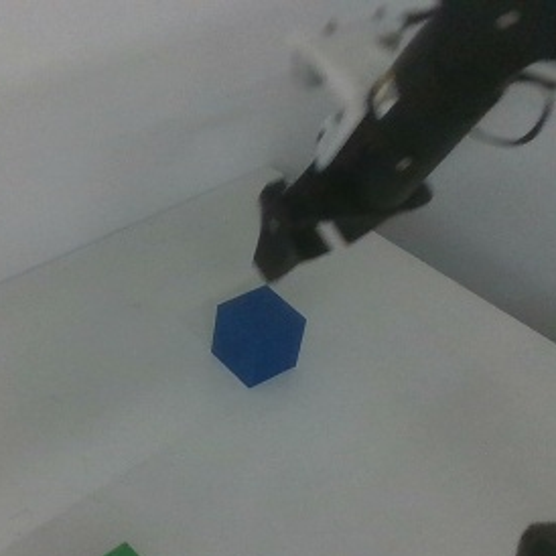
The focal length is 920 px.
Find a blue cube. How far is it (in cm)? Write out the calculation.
Location: (256, 321)
Edge pixels: (223, 304), (292, 366)
Size in the image = sqrt((292 - 223)^2 + (366 - 304)^2) = 93 px
Real size: about 7.7 cm
Depth = focal length * real size / size in the image = 920 * 7.7 / 93 = 76.2 cm
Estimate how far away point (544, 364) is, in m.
0.80
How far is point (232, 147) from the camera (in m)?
0.94
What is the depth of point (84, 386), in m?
0.73
